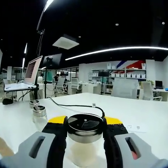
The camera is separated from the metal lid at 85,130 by 80 millimeters.
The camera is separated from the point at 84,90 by 3540 millimeters.
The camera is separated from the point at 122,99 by 720 millimeters.
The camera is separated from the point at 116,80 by 1242 millimeters.
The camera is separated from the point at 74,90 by 3921 millimeters.
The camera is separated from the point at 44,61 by 1695 millimeters.
